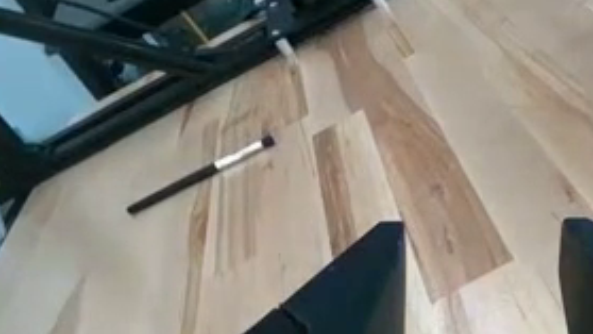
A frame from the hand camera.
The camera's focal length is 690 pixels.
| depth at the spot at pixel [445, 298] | 320 mm |
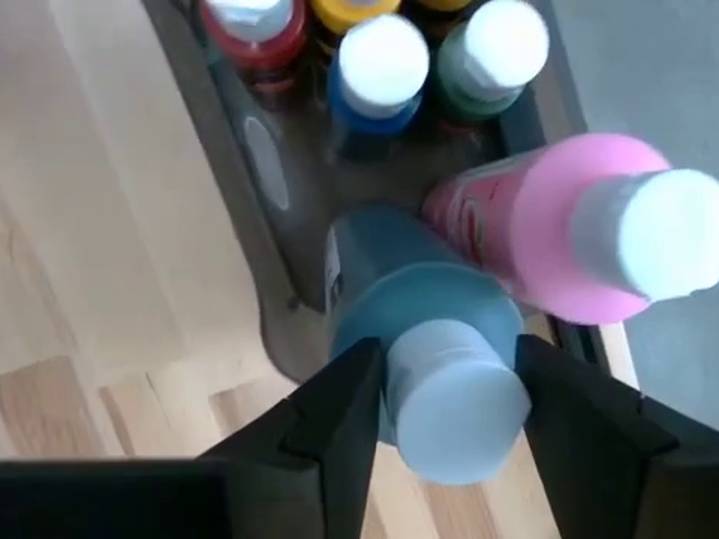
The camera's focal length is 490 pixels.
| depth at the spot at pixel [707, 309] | 1197 mm |
